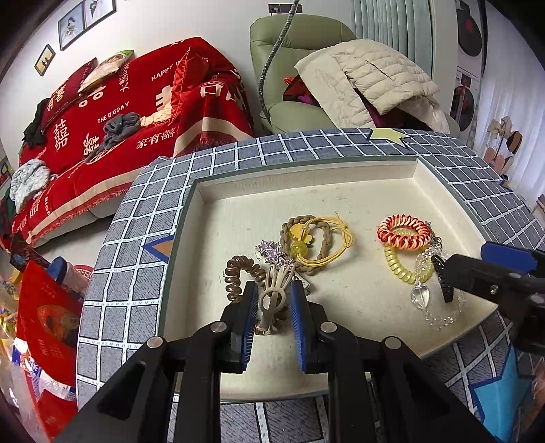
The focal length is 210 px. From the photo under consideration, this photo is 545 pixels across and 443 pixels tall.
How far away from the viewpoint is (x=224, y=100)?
67.1 cm

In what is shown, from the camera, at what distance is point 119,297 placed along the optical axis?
0.539 ft

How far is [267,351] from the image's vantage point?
0.423ft

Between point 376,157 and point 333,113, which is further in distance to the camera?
point 333,113

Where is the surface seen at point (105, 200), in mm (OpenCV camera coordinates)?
(-903, -175, 844)

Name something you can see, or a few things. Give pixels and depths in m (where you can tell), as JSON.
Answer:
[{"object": "brown spiral hair tie", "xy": [235, 272]}, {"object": "beige rabbit-ear hair clip", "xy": [272, 293], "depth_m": 0.141}, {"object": "bead", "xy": [299, 248], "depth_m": 0.169}, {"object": "star-shaped rhinestone clip", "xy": [272, 252], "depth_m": 0.173}, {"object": "cream tray", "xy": [307, 174], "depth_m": 0.233}, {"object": "grey checked cloth", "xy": [129, 283], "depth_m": 0.175}]

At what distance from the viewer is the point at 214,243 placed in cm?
19.9

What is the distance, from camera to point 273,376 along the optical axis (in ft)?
0.384

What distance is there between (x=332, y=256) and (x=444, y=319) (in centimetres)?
11.5

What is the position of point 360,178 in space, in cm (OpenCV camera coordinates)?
(10.7, -6.9, 24.0)

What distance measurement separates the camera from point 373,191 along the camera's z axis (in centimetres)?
23.0

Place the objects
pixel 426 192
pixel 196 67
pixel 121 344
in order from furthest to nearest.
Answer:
1. pixel 196 67
2. pixel 426 192
3. pixel 121 344

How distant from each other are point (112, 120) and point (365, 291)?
4.796ft

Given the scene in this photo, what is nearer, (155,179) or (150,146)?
(155,179)

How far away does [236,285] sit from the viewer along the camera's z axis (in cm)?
14.4

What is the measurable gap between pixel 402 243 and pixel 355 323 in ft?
0.251

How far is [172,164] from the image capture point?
0.331 meters
